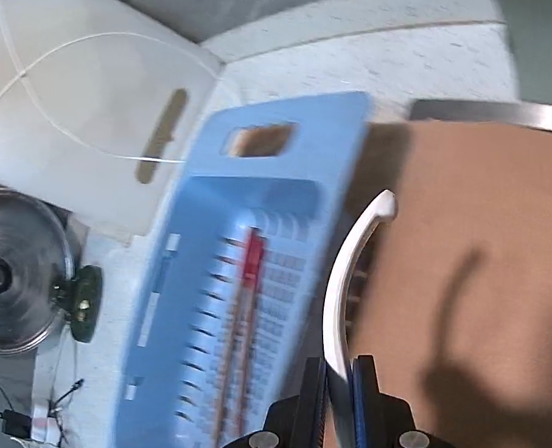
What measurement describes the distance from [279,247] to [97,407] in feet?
1.355

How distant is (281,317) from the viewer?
11.48 inches

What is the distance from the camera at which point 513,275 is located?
169 millimetres

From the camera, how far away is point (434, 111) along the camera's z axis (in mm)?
267

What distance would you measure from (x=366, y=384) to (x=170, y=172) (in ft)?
1.520

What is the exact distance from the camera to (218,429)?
0.294 meters

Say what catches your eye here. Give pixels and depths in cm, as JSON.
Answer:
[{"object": "blue basket", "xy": [190, 275], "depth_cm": 33.7}]

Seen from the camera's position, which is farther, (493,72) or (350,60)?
(350,60)

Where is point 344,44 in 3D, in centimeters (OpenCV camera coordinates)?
(6.7, -19.7, 37.1)

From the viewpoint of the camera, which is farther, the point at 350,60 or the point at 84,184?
the point at 84,184

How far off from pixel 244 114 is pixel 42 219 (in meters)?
0.524

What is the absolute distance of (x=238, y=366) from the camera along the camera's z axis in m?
0.305

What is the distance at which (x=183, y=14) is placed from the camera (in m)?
0.449

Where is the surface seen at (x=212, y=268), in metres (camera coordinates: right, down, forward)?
(-0.060, 0.041, 0.351)

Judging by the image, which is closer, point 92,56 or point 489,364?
point 489,364

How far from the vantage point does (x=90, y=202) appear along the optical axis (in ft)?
1.463

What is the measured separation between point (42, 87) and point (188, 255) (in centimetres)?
30.4

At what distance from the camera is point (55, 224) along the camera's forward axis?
626mm
